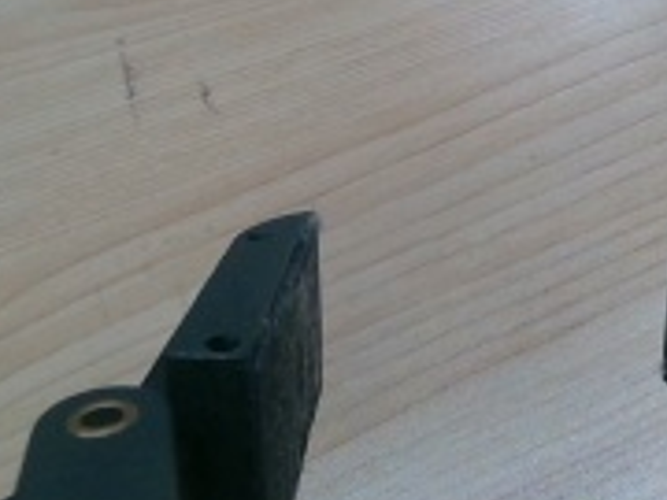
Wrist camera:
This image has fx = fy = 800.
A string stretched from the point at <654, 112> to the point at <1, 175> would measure 17.7 centimetres.
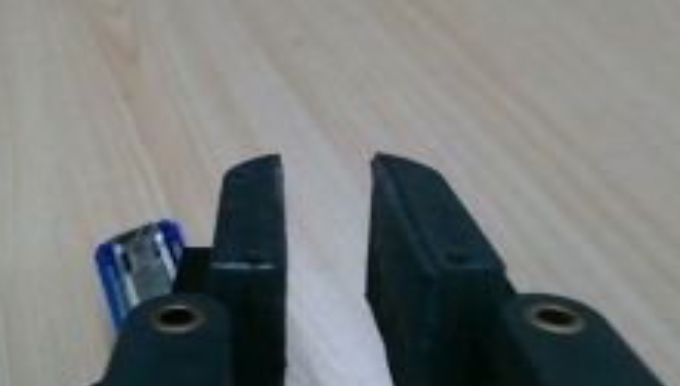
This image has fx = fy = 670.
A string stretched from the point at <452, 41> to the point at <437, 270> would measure 23.1 centimetres.
